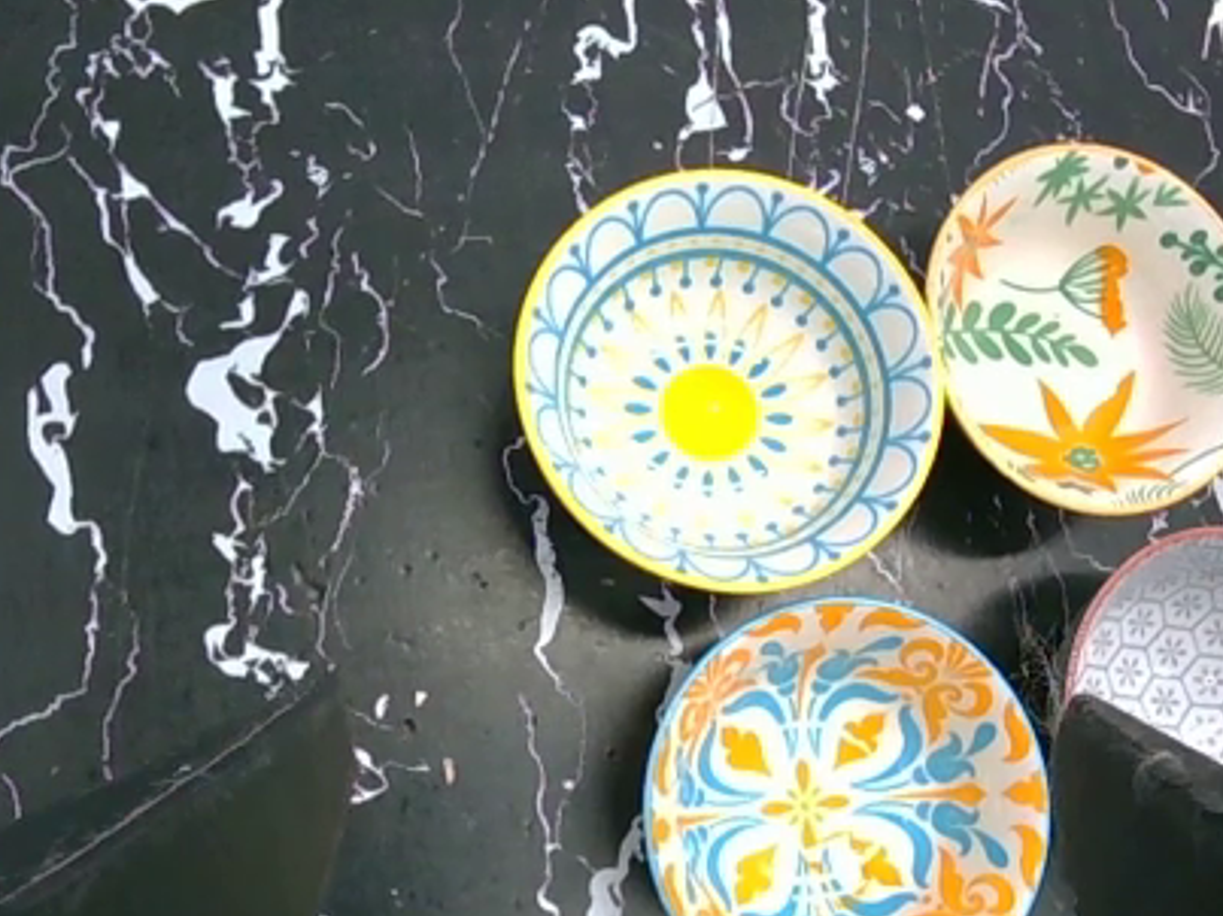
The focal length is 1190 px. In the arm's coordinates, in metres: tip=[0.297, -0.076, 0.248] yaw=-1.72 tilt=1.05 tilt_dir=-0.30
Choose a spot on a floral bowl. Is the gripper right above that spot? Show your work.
Floral bowl: at (845, 814)
Where the gripper would land: (522, 729)
Offset right in the picture: about 0.102 m
Offset up in the picture: about -0.026 m
Picture right, in the arm's axes = (cos(yaw), sin(yaw)) = (cos(-1.72), sin(-1.72)) = (-0.149, -0.989)
Picture up, in the arm's axes = (-sin(yaw), cos(yaw)) = (0.989, -0.149)
Move = offset right * picture right + offset up * picture up = 0.102 * (-0.149, -0.989) + (-0.026) * (0.989, -0.149) = (-0.041, -0.097) m
Target = tip + move = (0.297, -0.076) + (-0.041, -0.097) = (0.256, -0.173) m
Length of the move = sqrt((-0.041)^2 + (-0.097)^2) = 0.105 m
Lined up (within 0.02 m)? 0.105 >= 0.02, so no
